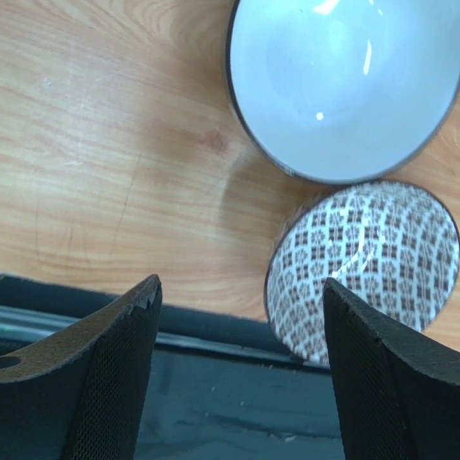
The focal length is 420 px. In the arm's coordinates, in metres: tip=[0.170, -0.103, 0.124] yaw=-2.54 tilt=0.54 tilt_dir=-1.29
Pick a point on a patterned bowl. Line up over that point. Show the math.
Patterned bowl: at (369, 237)
Where the gripper would land: (207, 196)
Error right in the image ≈ 0.081 m
Error up in the image ≈ -0.009 m
Image right, in the arm's axes = (cos(yaw), sin(yaw)) = (cos(-2.54), sin(-2.54)) = (-0.824, -0.566)
Image up, in the arm's axes = (-sin(yaw), cos(yaw)) = (0.566, -0.824)
Move = error right × image right + error up × image up = 0.081 × (-0.824, -0.566) + (-0.009) × (0.566, -0.824) = (-0.072, -0.038) m
New position = tip + move = (0.170, -0.103) + (-0.072, -0.038) = (0.098, -0.141) m
Length of the move = √((-0.072)² + (-0.038)²) = 0.081 m
Lined up already (within 0.02 m)? 0.081 ≥ 0.02, so no
